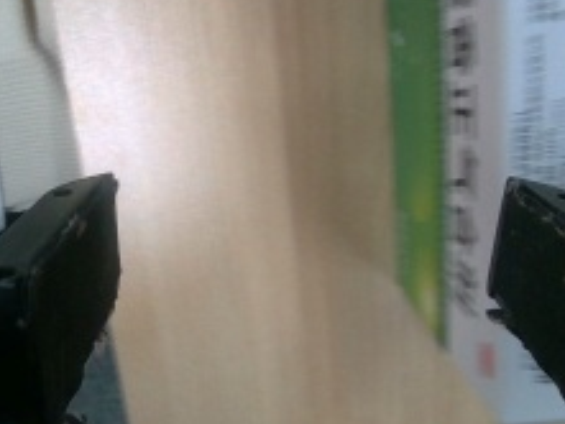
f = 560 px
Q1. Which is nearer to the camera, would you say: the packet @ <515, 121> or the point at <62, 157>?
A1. The packet @ <515, 121> is nearer the lens.

